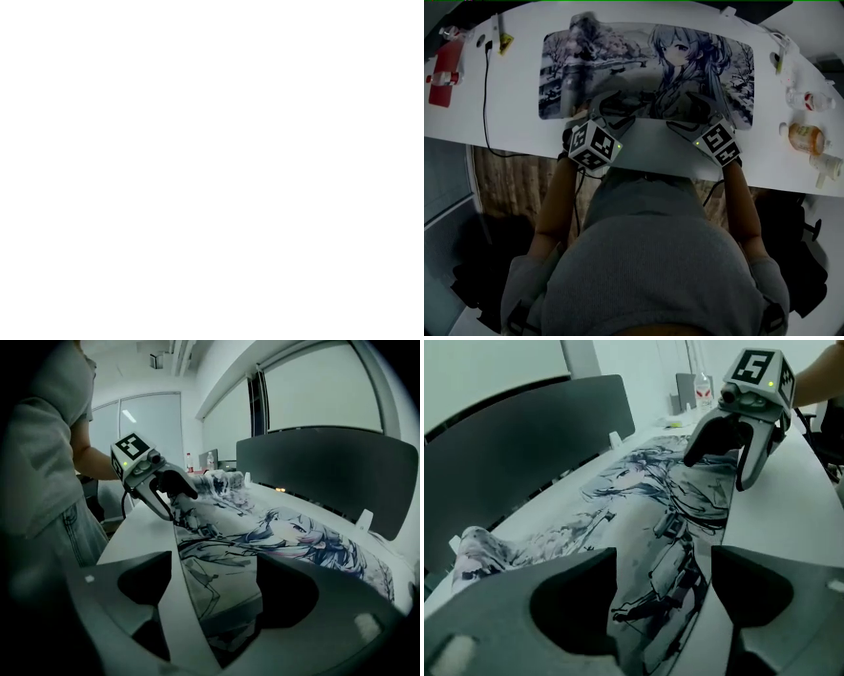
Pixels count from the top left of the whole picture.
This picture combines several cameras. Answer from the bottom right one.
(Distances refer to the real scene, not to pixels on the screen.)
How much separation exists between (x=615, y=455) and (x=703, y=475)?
285 millimetres

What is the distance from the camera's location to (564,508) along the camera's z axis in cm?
28.0

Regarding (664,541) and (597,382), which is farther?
(597,382)

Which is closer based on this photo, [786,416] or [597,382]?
[786,416]

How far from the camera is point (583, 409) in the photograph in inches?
14.03

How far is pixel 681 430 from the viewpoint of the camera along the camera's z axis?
44.7cm

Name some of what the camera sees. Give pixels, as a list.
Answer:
- dark partition [499,449]

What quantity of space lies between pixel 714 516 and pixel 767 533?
65mm

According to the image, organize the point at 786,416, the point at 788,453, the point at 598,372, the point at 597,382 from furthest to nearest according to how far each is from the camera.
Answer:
the point at 598,372 → the point at 597,382 → the point at 788,453 → the point at 786,416

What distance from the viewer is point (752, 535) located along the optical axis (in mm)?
125

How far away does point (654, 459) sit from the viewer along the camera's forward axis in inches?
12.70

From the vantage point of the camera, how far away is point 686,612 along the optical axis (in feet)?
0.34

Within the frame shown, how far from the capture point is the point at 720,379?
88.4 cm

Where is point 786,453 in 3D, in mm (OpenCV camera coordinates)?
(316, -99, 182)

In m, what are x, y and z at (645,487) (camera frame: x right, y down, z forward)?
(0.020, -0.036, 0.250)

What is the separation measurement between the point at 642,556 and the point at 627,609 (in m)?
0.05

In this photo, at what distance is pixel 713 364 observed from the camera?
0.81m

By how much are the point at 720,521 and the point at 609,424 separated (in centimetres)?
44.9
